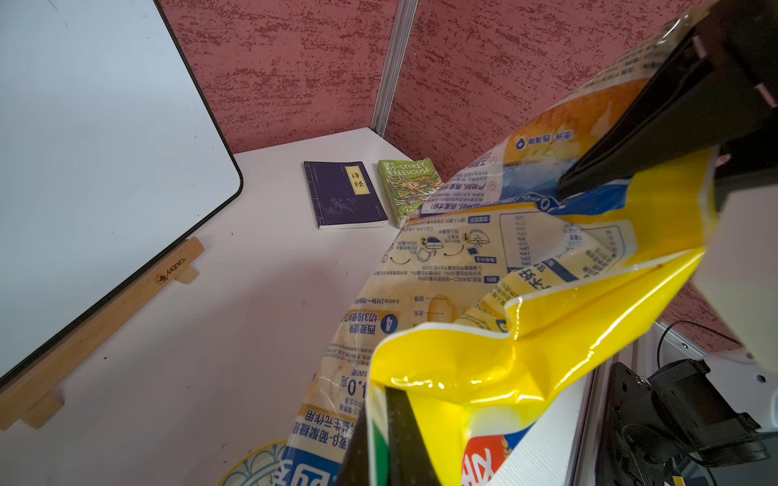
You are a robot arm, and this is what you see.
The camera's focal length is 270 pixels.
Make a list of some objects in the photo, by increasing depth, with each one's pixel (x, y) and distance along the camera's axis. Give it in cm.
dark purple book: [343, 195], 53.8 cm
green book: [407, 184], 59.8 cm

